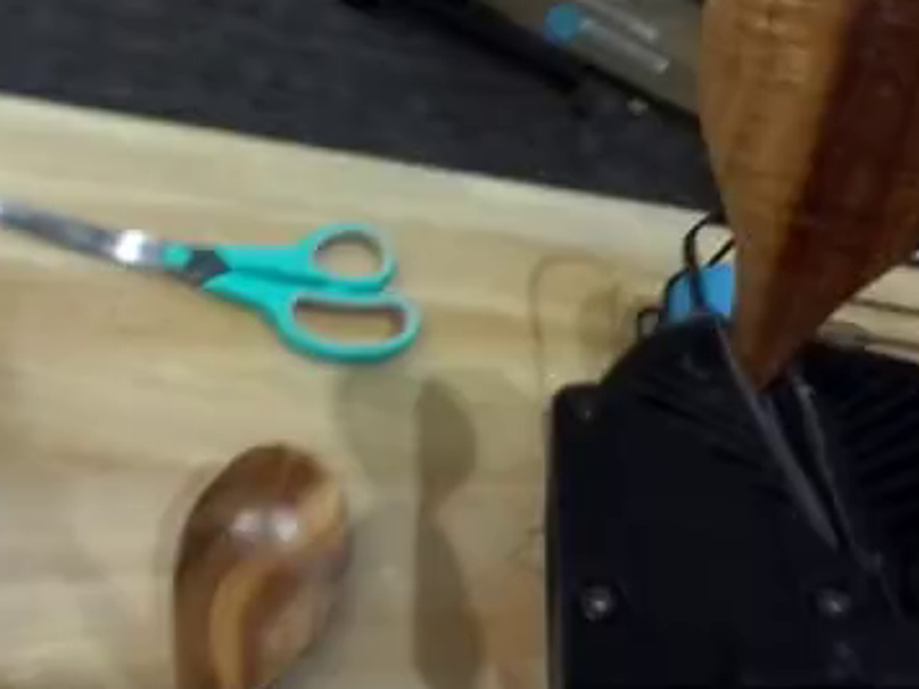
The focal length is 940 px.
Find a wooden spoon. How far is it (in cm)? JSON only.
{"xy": [267, 527], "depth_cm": 40.0}
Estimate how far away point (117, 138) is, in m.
0.468
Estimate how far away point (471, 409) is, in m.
0.488
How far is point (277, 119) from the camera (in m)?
1.620
